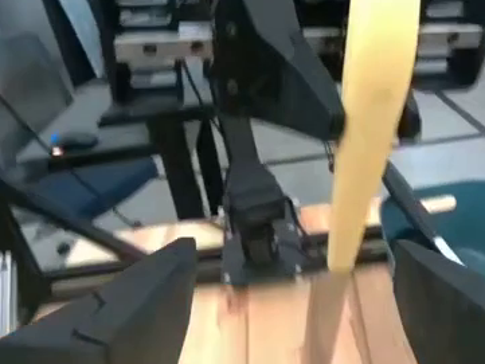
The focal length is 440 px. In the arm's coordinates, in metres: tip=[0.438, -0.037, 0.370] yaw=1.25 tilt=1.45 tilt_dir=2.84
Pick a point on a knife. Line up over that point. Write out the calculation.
Knife: at (371, 100)
Spot straight below the gripper: below the image
Offset right in the image ≈ 0.026 m
Offset up in the image ≈ 0.036 m
Image right, in the arm's axes = (cos(yaw), sin(yaw)) = (cos(1.25), sin(1.25)) = (0.315, 0.949)
Image up, in the arm's axes = (-sin(yaw), cos(yaw)) = (-0.949, 0.315)
Move = offset right × image right + offset up × image up = 0.026 × (0.315, 0.949) + 0.036 × (-0.949, 0.315) = (-0.026, 0.036) m
New position = tip + move = (0.438, -0.037) + (-0.026, 0.036) = (0.412, -0.001) m
Length of the move = √((-0.026)² + 0.036²) = 0.044 m
Lined up already (within 0.02 m)? 0.044 ≥ 0.02, so no
